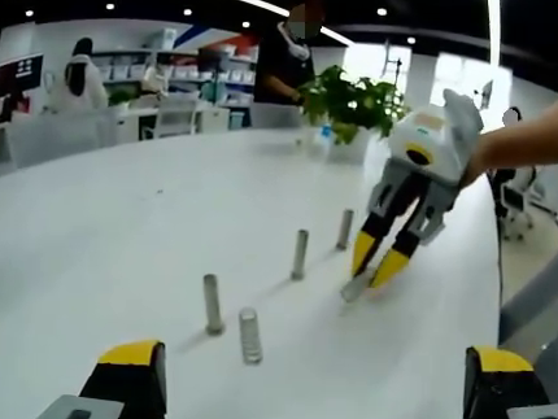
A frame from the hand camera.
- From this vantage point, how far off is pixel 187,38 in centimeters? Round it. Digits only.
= 417
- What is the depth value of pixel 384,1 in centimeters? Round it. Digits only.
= 330
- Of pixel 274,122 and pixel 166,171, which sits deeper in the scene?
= pixel 274,122
